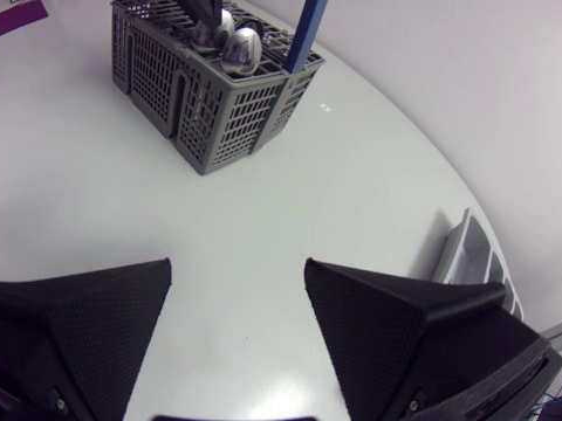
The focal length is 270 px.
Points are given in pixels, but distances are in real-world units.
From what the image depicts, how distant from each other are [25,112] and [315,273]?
37.3 centimetres

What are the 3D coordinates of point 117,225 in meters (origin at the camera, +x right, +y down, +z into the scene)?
(-0.143, 0.015, 0.204)

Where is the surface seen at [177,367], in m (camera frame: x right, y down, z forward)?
(-0.075, 0.125, 0.170)

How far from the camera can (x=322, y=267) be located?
0.097 metres

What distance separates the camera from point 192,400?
16.1 centimetres

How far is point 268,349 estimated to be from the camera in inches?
8.18

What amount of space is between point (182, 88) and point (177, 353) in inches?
9.09

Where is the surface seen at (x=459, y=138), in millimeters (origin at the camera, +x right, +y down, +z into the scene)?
(449, -166, 533)

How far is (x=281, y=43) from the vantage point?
0.240 metres

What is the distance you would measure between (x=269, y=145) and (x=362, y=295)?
0.281 meters

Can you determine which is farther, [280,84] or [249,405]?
[280,84]

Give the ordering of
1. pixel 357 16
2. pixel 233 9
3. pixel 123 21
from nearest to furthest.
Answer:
1. pixel 123 21
2. pixel 233 9
3. pixel 357 16

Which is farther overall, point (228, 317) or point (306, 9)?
point (228, 317)

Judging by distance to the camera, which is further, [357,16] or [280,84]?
[357,16]

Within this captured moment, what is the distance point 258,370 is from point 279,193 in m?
0.183

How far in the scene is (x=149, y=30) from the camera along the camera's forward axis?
0.181 meters

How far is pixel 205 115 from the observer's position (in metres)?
0.209

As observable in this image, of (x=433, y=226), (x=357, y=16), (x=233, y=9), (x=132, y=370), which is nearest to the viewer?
(x=132, y=370)

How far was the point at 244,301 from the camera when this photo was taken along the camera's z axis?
0.221 m

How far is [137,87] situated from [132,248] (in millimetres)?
187

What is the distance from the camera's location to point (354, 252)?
29.8 cm

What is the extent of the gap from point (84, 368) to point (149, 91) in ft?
0.909

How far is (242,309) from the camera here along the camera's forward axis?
217mm
